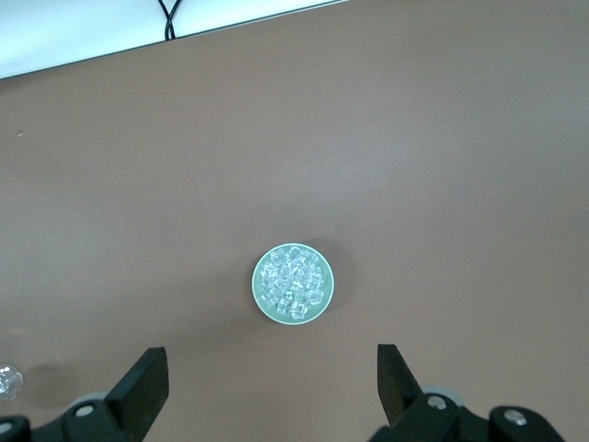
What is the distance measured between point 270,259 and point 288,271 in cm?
3.7

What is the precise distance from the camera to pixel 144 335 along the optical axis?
0.64m

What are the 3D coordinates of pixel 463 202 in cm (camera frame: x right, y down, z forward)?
(29.6, -3.6, 62.9)

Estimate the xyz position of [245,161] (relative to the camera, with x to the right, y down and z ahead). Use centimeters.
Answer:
(-9.0, -10.7, 62.8)

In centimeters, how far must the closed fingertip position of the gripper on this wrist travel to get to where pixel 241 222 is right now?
47.9

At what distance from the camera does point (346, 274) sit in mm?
632

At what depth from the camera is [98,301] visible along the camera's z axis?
0.64 metres

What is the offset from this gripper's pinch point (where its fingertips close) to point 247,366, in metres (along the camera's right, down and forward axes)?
(-0.078, 0.198, 0.473)

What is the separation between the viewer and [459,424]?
9.7 centimetres

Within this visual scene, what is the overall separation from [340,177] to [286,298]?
23.0 cm

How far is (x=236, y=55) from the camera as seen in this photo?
62.3 cm

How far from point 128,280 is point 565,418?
0.82 meters

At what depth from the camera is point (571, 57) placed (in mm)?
621

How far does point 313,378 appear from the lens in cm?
63.7

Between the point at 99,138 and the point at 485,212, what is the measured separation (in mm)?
697

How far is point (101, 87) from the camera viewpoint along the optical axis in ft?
2.05

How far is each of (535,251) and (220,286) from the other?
22.25 inches

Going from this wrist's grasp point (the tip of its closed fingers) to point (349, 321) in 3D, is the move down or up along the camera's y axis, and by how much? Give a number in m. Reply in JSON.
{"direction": "down", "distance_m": 0.117}

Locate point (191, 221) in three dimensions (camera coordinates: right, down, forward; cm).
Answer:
(-18.5, -0.2, 63.1)

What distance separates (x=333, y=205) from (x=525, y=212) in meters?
0.34

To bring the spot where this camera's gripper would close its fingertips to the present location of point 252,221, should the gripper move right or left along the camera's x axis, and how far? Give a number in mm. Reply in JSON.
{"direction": "left", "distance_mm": 67}

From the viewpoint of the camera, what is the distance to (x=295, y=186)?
629 mm
